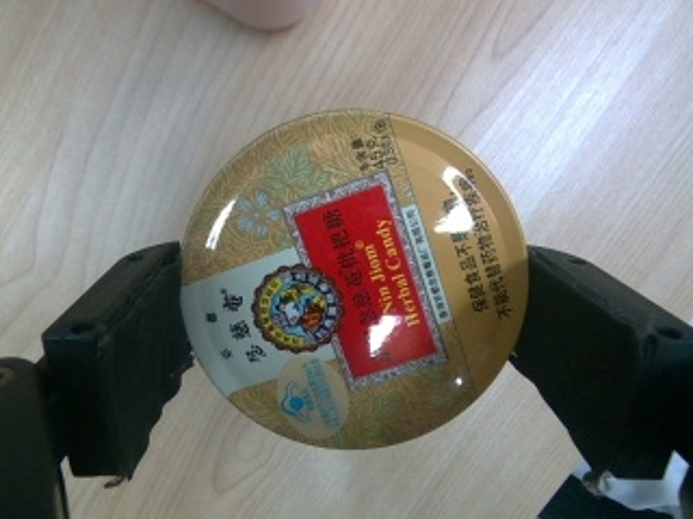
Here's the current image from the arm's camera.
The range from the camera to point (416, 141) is 8.7 centimetres.
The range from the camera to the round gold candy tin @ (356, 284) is 8.9 centimetres.
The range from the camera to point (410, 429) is 9.5 centimetres.
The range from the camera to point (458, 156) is 8.8 centimetres.
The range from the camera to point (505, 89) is 18.8 centimetres.
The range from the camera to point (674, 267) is 20.1 centimetres.
